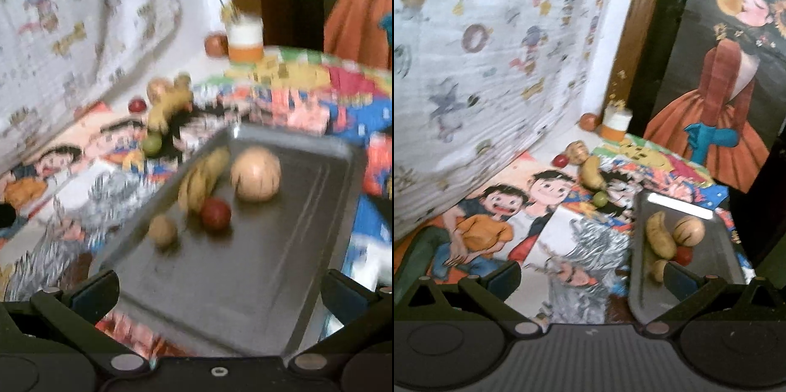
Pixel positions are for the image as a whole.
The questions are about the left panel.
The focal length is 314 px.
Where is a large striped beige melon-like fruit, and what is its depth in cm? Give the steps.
Location: (254, 174)
Edges: (255, 146), (255, 202)
Size in pixels = 202 - 146 = 56 px
Physical size ≈ 5.8 cm
Depth = focal length * physical size / size in pixels = 314 * 5.8 / 56 = 32.5 cm
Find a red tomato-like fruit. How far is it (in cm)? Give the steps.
Location: (216, 214)
Edges: (213, 232), (217, 197)
Size in pixels = sqrt((217 - 213)^2 + (232 - 197)^2) = 35 px
Physical size ≈ 3.4 cm
Depth = focal length * physical size / size in pixels = 314 * 3.4 / 35 = 30.5 cm
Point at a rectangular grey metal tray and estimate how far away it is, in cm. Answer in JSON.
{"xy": [259, 285], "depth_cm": 25.7}
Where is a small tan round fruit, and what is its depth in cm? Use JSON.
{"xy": [163, 231], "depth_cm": 28.8}
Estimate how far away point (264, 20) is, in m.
0.673
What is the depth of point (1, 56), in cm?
32.2
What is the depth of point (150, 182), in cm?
37.6
